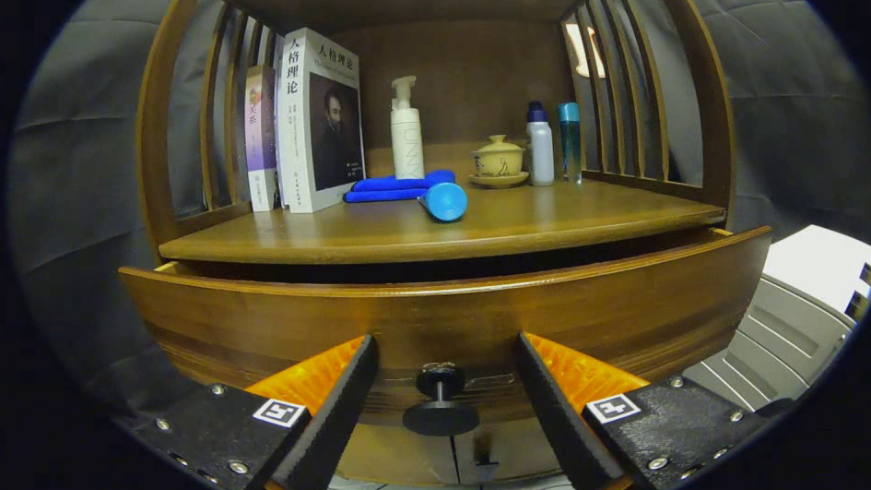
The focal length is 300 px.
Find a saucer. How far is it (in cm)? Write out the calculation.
Location: (509, 180)
Endpoints: (472, 182), (526, 178)
Apparent size = √((526 - 472)² + (182 - 178)²) = 54 px
Physical size ≈ 7.6 cm
Depth = focal length × physical size / apparent size = 300 × 7.6 / 54 = 42.2 cm
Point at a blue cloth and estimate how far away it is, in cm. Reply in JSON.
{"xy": [385, 185], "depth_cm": 38.5}
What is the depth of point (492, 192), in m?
0.378
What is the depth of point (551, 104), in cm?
50.1
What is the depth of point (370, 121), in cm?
50.2
